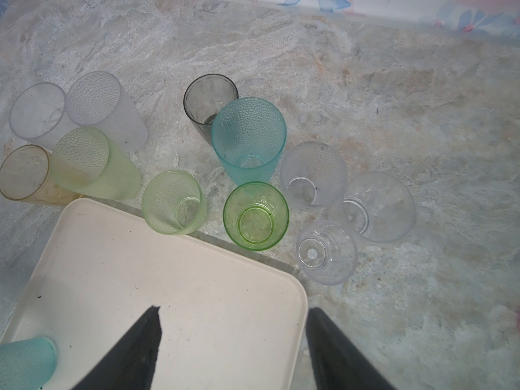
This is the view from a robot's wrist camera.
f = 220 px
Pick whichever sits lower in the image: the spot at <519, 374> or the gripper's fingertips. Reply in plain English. In the image, the spot at <519, 374> appears lower than the gripper's fingertips.
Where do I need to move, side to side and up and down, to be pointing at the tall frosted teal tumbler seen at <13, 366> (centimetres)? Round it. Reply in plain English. Slide 25 cm left and 19 cm down.
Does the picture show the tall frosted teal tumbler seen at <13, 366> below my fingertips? Yes.
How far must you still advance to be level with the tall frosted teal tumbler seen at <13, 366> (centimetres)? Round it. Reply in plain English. 8 cm along the approach axis.
